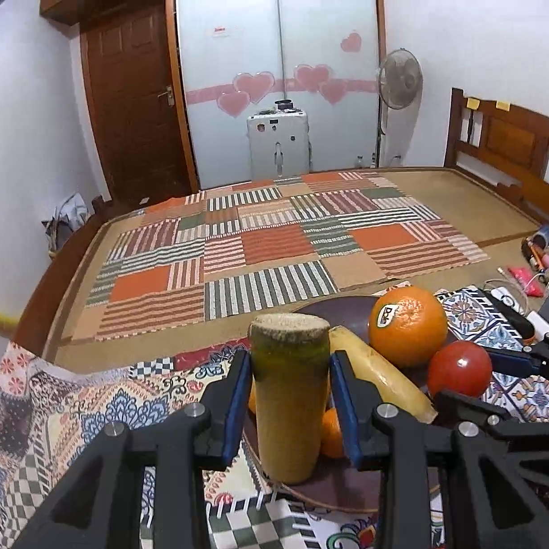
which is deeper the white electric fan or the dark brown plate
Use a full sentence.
From the camera's viewpoint, the farther of the white electric fan and the dark brown plate is the white electric fan.
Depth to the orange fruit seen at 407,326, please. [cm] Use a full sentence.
Seen from the camera, the orange fruit seen at 407,326 lies at a depth of 19.0cm.
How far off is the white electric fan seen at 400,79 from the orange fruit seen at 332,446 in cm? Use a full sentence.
The direct distance between the orange fruit seen at 332,446 and the white electric fan seen at 400,79 works out to 181.5cm.
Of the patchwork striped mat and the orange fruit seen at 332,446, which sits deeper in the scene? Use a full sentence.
Out of the patchwork striped mat and the orange fruit seen at 332,446, the one further from the camera is the patchwork striped mat.
